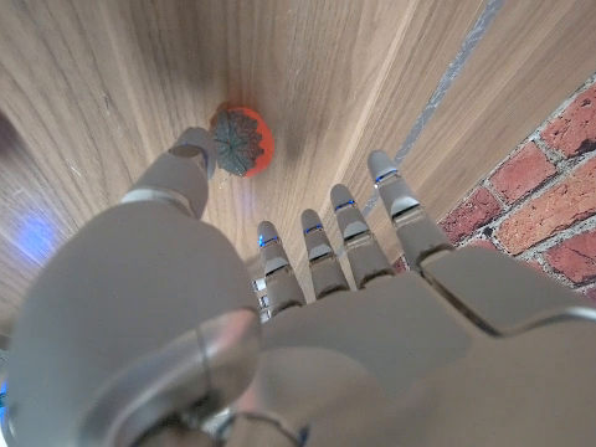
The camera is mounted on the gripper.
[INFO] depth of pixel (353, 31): 18 centimeters
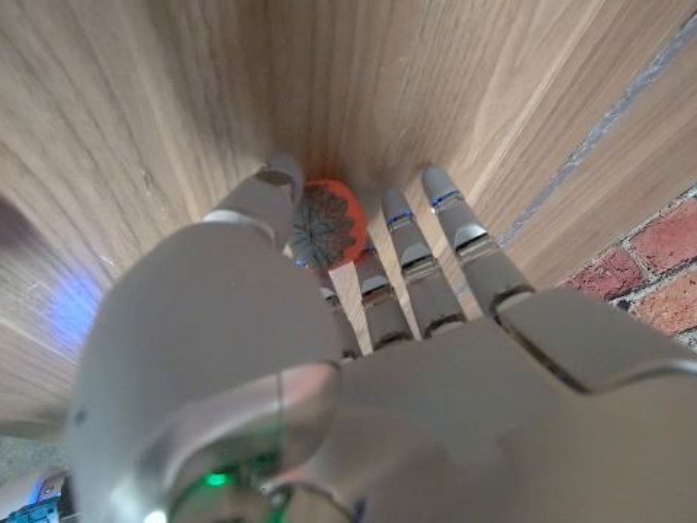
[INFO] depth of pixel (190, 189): 14 centimeters
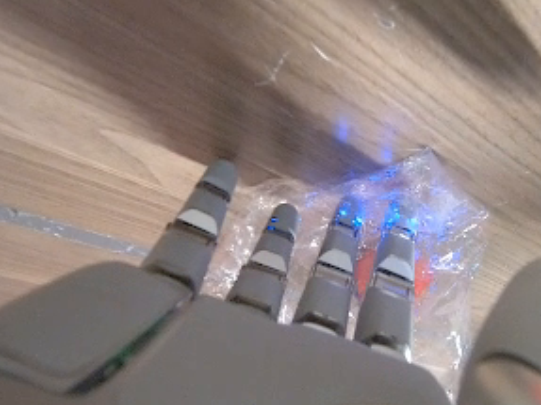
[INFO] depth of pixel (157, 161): 20 centimeters
